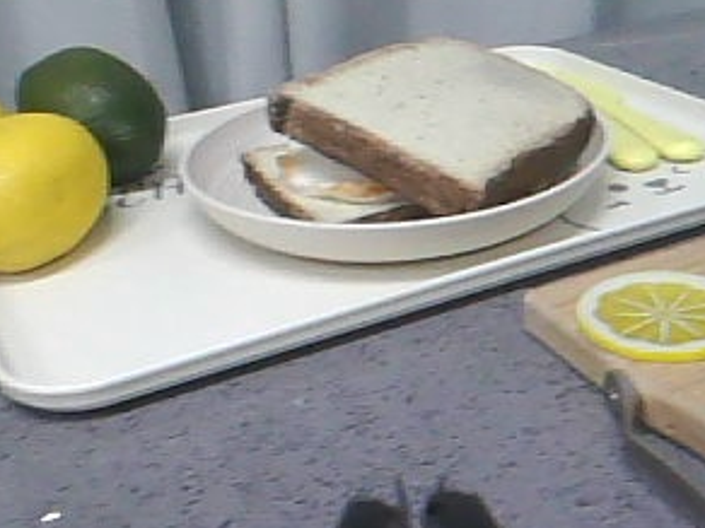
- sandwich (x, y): (394, 157)
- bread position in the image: (435, 116)
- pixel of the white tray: (114, 319)
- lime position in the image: (92, 107)
